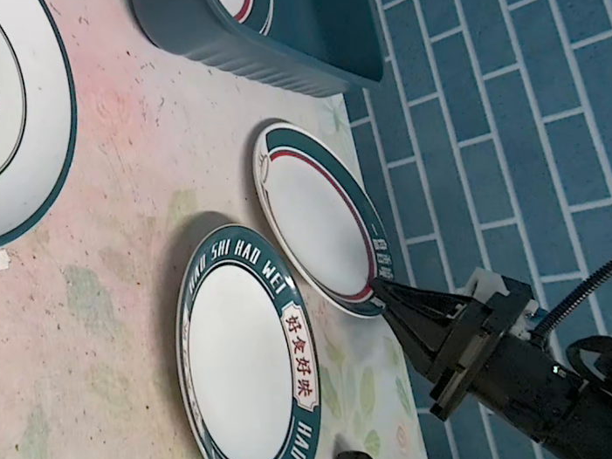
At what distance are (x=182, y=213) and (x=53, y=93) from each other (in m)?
0.14

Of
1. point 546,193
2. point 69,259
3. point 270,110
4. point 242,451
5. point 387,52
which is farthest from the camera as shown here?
point 387,52

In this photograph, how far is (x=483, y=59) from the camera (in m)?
0.79

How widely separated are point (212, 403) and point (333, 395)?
0.19 meters

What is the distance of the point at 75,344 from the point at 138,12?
0.23 meters

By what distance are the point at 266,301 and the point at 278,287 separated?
0.056 feet

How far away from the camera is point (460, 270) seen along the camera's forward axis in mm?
802

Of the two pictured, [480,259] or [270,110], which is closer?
[270,110]

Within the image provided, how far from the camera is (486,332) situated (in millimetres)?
507

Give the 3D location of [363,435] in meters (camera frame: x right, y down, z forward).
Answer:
(0.043, 0.179, 0.618)

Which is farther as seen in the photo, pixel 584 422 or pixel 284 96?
pixel 284 96

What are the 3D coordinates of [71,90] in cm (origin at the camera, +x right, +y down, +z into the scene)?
(-13.3, -7.5, 31.7)

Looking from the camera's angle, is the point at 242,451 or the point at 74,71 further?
the point at 242,451

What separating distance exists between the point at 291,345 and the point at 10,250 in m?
0.28

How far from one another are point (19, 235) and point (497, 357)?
38.0 cm

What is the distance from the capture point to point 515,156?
0.78 metres

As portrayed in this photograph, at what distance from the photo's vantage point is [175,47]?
0.43 m

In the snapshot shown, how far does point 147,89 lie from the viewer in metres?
0.41

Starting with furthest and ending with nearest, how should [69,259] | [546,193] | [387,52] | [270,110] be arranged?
[387,52], [546,193], [270,110], [69,259]

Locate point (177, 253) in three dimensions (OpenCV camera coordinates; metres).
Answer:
(-0.089, 0.017, 0.411)

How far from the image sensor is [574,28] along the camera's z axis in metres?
0.75

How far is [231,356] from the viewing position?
44.4cm

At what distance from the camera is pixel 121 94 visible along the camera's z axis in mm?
388
